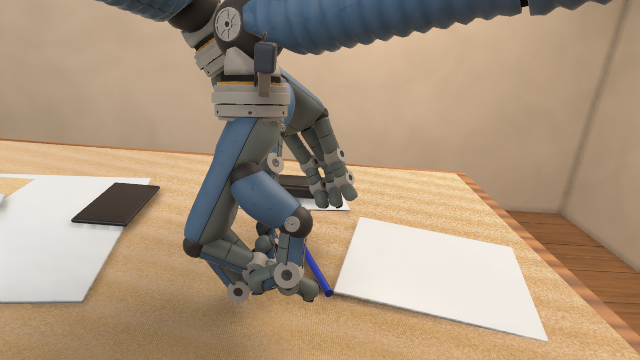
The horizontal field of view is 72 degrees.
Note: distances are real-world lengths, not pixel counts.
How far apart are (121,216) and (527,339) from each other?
2.079ft

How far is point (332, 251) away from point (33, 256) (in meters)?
0.43

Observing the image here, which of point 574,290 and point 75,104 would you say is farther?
point 75,104

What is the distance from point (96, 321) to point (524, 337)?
20.58 inches

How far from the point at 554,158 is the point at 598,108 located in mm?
389

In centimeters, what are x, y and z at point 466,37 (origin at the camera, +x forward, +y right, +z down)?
(256.1, 85.6, -83.3)

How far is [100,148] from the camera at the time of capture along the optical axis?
1082 mm

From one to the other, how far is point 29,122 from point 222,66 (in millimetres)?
2539

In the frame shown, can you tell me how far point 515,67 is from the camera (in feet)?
8.66

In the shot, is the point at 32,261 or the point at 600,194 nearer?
the point at 32,261

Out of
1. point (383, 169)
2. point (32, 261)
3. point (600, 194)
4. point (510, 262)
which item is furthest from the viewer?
point (600, 194)

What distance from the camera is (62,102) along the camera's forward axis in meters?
2.56

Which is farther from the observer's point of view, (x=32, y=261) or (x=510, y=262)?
(x=510, y=262)

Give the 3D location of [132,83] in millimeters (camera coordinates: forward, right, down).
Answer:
(2546, -1089, -561)

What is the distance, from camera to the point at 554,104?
2735 mm

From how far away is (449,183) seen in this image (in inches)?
42.71

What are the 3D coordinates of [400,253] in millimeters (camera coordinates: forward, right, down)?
(719, 132, 121)

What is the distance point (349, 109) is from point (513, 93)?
1016 millimetres

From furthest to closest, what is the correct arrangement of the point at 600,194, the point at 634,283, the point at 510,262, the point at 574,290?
the point at 600,194 > the point at 634,283 > the point at 510,262 > the point at 574,290

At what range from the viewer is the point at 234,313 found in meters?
0.55

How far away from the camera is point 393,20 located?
392 mm

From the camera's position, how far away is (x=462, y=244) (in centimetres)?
77.7

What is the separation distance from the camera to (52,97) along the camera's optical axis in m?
2.55
